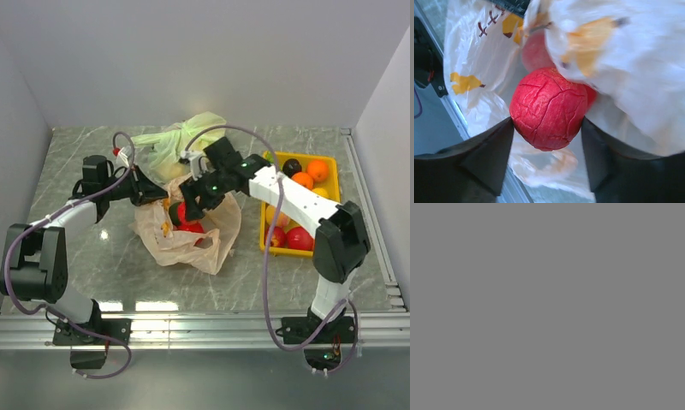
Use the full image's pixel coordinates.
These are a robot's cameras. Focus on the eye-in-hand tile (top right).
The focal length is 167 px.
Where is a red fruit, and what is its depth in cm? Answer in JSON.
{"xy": [548, 107], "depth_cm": 12.0}
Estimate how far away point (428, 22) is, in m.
0.40
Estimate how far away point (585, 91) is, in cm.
13.4
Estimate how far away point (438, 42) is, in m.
0.39
